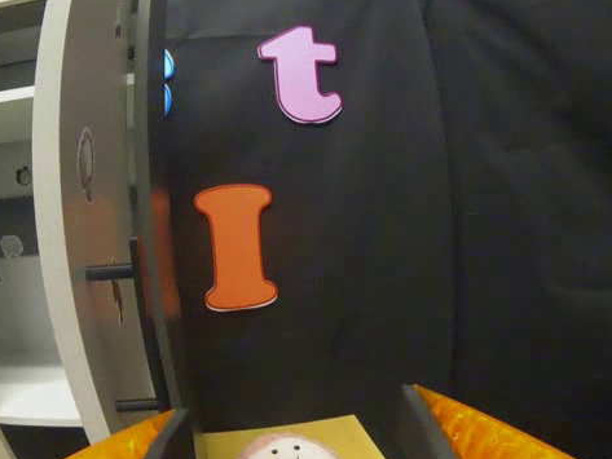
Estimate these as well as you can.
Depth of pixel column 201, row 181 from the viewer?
around 49.0 cm
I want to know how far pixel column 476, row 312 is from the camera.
around 70.2 cm
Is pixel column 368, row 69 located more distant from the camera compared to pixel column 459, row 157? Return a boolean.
false
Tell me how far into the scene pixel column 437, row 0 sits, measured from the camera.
around 65.9 cm
